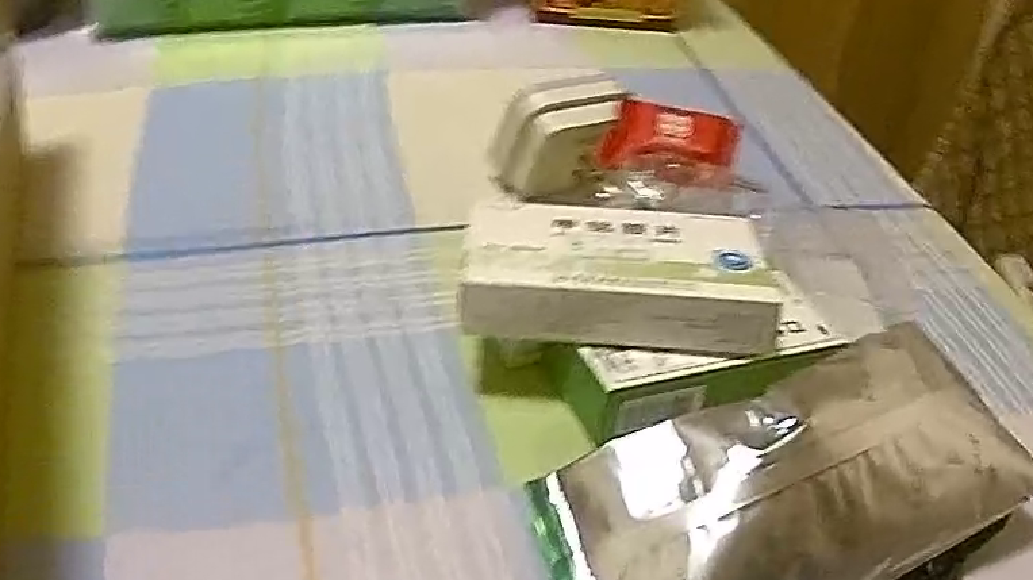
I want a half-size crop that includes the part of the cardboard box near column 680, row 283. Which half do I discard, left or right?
Left

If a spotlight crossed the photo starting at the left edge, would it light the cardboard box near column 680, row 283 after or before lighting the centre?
After

